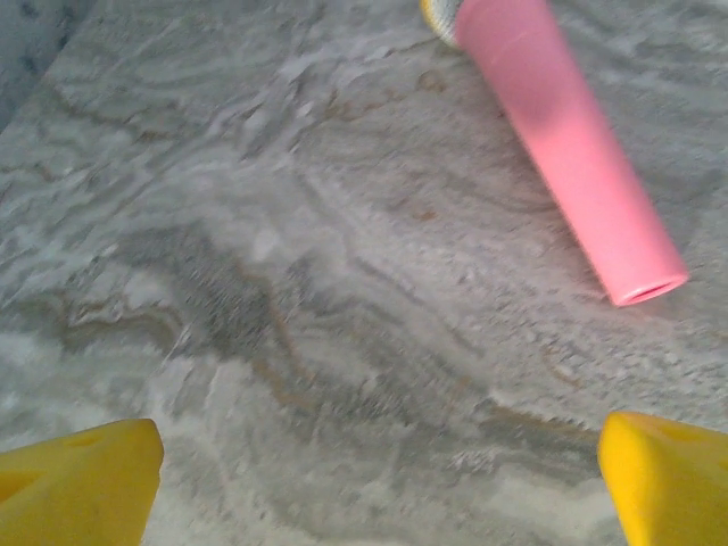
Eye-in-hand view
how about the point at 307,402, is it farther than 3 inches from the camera Yep
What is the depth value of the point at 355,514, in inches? The point at 355,514 sits about 5.3 inches away.
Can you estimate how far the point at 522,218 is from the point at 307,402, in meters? Somewhere around 0.104 meters.
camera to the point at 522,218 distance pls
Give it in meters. Roughly 0.169 meters.
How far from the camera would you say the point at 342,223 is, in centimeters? Estimated at 18.3 centimeters.
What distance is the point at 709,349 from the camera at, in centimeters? That's 13.8 centimeters.
